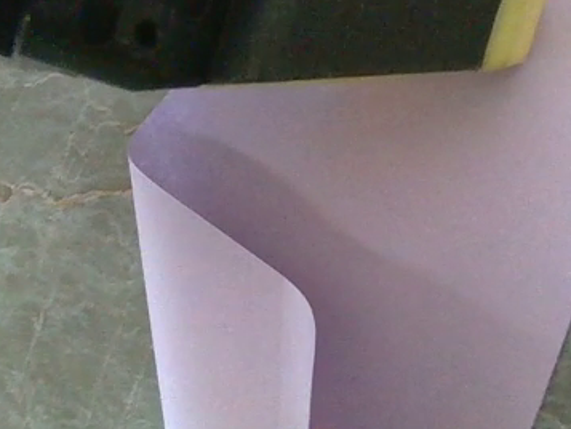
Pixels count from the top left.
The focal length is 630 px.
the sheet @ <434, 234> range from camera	11.5 centimeters.
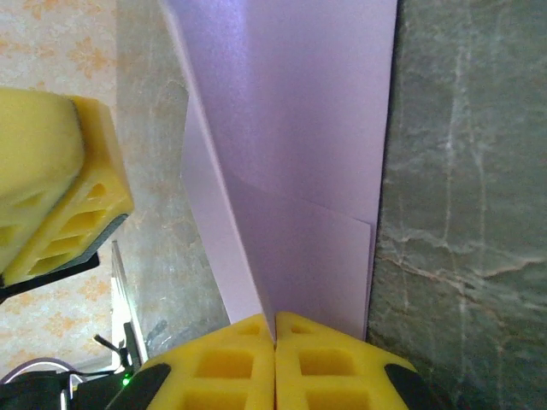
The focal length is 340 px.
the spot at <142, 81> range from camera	30.5 centimeters.
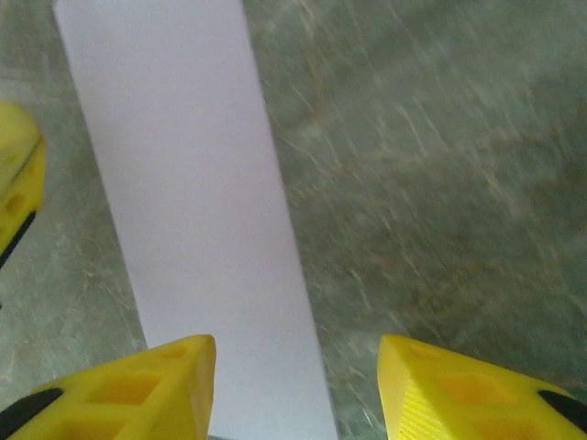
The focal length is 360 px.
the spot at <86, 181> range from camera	18.7 centimeters.
